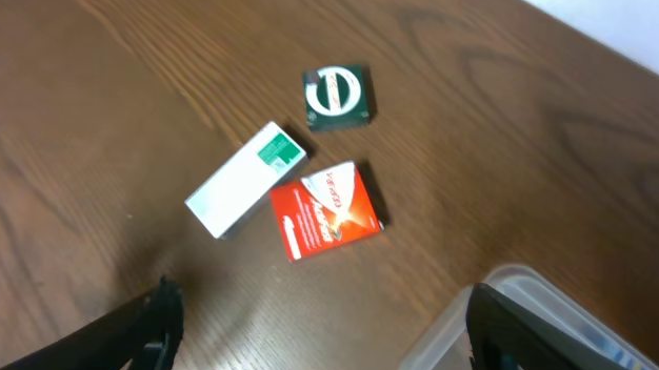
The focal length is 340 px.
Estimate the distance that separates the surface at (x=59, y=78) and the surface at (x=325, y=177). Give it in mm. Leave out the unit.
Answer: 372
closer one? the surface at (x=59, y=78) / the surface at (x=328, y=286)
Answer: surface at (x=328, y=286)
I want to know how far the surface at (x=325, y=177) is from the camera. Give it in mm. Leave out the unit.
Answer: 322
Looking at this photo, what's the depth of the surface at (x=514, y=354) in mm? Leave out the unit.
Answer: 75
